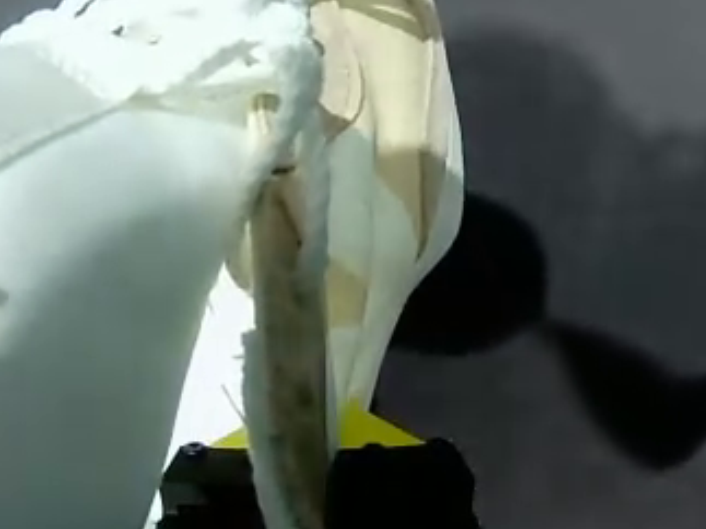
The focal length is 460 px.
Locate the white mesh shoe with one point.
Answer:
(3, 322)

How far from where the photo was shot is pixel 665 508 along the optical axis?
0.171 metres

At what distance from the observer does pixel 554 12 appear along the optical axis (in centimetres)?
16.5

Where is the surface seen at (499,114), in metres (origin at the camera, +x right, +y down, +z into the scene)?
(0.060, -0.059, 0.173)

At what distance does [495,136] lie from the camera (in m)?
0.174

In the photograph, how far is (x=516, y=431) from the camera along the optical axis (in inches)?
7.15

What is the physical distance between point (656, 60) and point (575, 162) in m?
0.067

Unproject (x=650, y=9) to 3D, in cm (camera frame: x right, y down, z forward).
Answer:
(14.0, -11.2, 15.7)

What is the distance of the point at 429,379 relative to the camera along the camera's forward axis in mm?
186

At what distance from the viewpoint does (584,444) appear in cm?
17.7

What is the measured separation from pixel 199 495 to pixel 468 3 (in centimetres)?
19.7

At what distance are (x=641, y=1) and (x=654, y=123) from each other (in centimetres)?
5.9

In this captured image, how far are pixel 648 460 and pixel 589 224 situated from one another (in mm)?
117

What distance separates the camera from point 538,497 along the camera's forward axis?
182 millimetres

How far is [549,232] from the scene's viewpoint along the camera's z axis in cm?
17.4
